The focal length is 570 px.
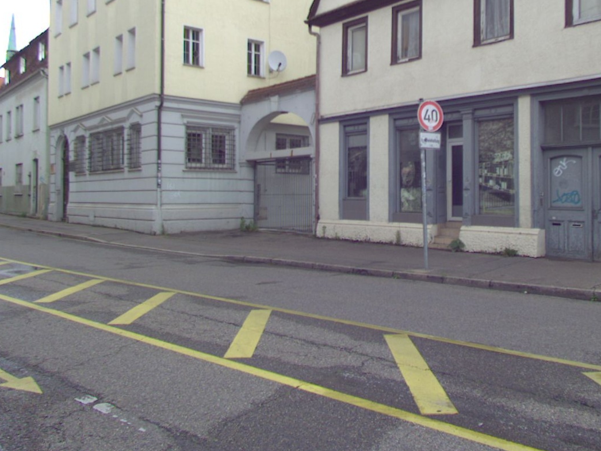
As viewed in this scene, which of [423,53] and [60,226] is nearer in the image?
[423,53]

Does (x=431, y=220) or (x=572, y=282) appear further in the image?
(x=431, y=220)

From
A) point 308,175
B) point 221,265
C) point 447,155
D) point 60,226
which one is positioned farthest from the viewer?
point 60,226

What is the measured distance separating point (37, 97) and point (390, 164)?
1423 centimetres

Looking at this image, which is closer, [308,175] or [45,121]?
[308,175]

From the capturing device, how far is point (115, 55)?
19.2 m

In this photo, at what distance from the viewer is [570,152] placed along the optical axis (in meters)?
10.7

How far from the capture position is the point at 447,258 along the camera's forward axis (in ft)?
36.6

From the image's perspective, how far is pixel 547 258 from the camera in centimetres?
1095

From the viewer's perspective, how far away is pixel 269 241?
558 inches

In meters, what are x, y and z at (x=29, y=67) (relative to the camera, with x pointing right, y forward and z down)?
(-10.13, 22.05, -5.79)

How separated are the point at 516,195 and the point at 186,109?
12740mm

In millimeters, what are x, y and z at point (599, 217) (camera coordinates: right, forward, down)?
(5597, 10343, -142)

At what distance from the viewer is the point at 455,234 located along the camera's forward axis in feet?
41.0

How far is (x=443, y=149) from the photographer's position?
13.0m

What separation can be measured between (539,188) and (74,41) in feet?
50.5

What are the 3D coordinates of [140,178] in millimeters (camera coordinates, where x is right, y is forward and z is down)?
(-5464, 20218, -1610)

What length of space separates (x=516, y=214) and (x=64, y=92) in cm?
1560

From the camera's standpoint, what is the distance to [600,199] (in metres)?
10.5

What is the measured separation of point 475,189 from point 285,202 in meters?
6.09

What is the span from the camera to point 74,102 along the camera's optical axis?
63.5 ft

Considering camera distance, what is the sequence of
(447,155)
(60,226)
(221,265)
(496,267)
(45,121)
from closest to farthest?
1. (496,267)
2. (221,265)
3. (447,155)
4. (60,226)
5. (45,121)

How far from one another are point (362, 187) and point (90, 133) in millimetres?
9501
